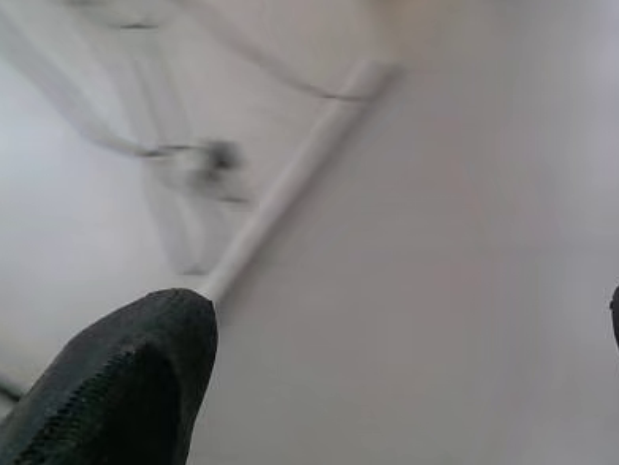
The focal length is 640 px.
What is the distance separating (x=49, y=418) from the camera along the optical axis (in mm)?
68

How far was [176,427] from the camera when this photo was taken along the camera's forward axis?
0.081 m

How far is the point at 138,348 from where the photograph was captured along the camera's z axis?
79 millimetres

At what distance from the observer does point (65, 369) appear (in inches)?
3.02

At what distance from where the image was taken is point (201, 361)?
0.323 feet

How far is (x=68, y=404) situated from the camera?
68 mm

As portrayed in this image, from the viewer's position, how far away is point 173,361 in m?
0.085
